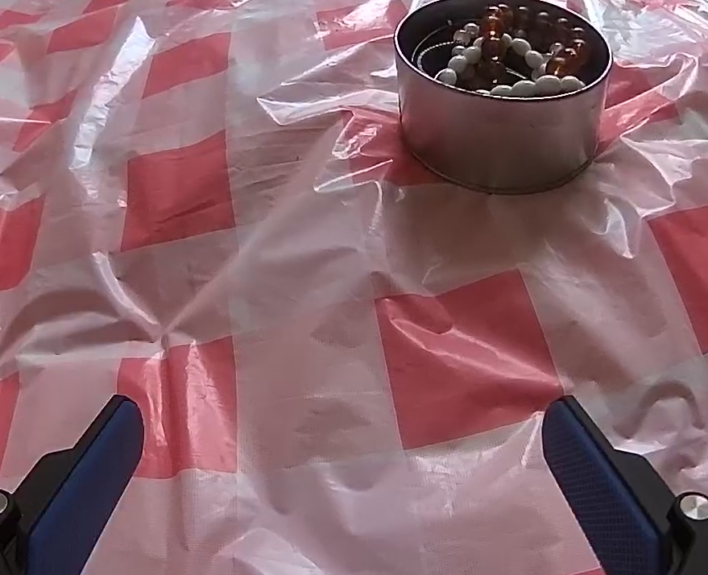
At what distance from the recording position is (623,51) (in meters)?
0.23

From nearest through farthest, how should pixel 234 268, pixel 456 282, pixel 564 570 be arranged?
pixel 564 570 < pixel 456 282 < pixel 234 268

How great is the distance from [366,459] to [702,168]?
184 mm

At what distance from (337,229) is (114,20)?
30.6 cm

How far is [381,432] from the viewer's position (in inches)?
6.23

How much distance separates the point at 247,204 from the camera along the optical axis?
0.702ft

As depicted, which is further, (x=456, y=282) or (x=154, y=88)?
(x=154, y=88)

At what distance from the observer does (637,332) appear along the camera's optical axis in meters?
0.15

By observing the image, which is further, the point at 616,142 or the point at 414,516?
the point at 616,142

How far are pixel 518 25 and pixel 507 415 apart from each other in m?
0.18

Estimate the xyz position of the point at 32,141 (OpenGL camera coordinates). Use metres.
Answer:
(-0.212, 0.094, -0.268)

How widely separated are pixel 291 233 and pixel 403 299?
0.06m

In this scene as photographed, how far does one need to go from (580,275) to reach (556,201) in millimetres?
36

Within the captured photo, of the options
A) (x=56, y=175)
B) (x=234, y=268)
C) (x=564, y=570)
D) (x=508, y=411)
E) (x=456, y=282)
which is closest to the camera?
(x=564, y=570)

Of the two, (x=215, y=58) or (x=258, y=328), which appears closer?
(x=258, y=328)

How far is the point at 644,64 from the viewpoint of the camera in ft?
0.71

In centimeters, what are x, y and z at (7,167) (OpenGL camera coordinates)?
(-22.5, 7.6, -26.0)

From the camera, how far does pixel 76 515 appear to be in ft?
0.25

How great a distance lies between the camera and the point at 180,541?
0.459 ft

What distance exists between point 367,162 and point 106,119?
161mm

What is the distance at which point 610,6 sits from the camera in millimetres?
254

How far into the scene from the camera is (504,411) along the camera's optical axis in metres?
0.16

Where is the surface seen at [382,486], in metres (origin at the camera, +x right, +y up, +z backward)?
(0.009, -0.063, -0.148)
